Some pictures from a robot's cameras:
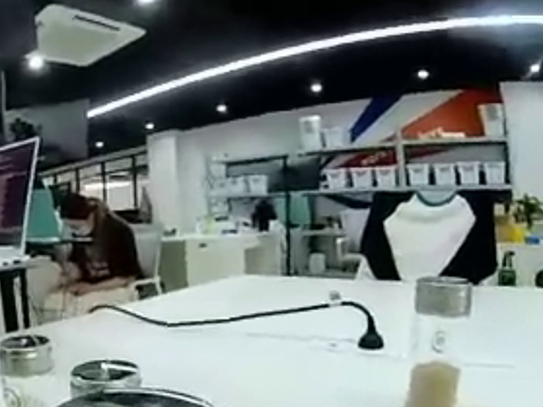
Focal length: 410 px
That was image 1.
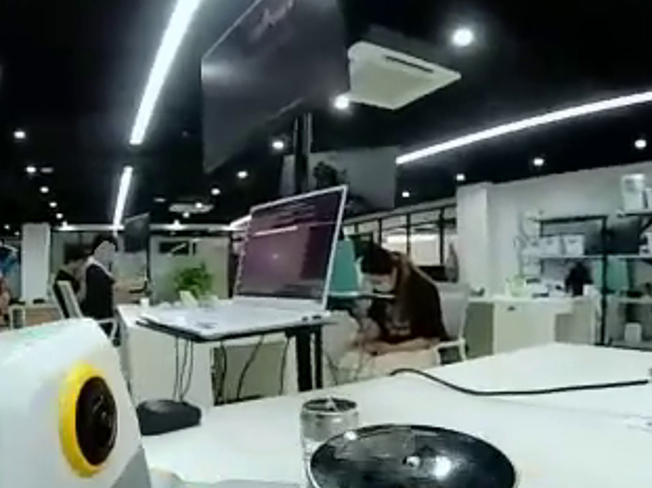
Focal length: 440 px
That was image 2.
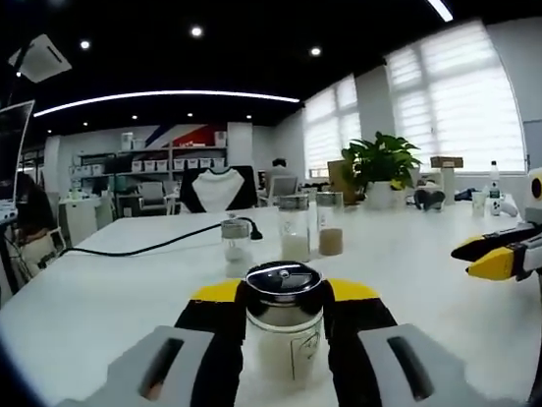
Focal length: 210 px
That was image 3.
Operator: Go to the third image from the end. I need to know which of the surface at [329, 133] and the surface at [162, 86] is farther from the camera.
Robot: The surface at [329, 133].
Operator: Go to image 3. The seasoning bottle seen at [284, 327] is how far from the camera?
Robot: About 0.3ft.
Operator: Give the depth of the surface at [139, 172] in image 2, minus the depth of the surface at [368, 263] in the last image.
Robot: 17.5ft.
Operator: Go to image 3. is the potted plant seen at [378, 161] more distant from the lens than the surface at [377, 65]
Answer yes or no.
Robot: No.
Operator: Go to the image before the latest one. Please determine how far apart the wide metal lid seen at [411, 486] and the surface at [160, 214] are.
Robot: About 20.5ft.
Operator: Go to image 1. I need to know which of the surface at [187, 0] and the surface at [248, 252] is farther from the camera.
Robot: The surface at [248, 252].
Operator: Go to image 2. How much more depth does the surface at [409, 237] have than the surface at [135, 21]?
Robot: About 10.1ft.
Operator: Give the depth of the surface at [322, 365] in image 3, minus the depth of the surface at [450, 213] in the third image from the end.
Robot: -3.4ft.
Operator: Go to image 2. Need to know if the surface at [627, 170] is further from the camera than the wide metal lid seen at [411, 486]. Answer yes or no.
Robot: Yes.
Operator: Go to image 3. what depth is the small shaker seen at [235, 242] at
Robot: About 1.0ft.
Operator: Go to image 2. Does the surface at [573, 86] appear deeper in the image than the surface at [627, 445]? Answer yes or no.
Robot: Yes.
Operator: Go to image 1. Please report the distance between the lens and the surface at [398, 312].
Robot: About 2.4ft.
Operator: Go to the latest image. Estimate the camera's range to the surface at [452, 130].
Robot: About 4.9ft.
